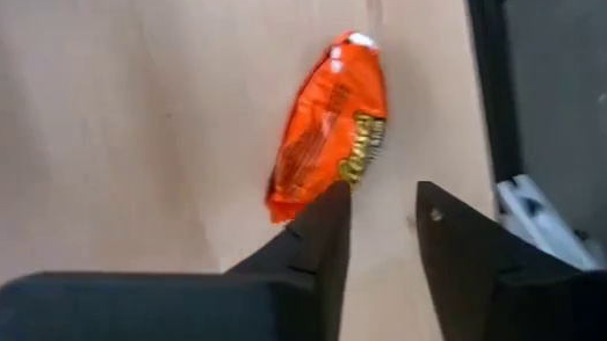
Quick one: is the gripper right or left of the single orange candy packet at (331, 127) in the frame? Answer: Right
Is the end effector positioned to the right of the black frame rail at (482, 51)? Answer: No
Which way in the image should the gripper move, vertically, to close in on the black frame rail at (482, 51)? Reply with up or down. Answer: Up
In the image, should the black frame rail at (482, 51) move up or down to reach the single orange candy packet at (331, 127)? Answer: Down
